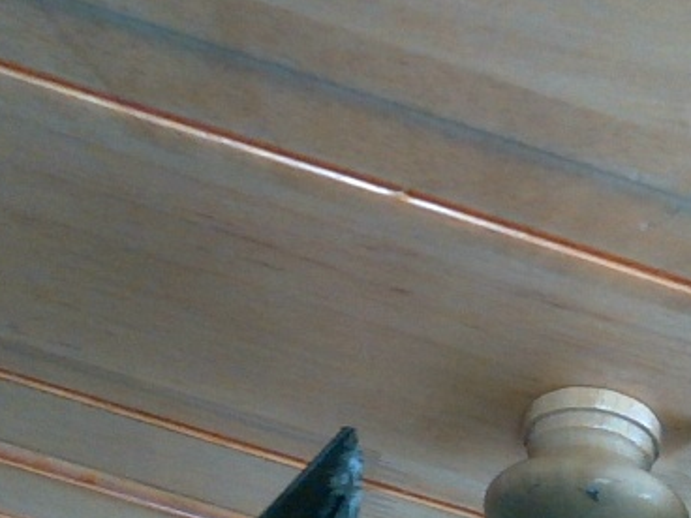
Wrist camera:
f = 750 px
**What's the z-distance of the knob near (588, 503) from the camera? Round it.**
Approximately 8cm.

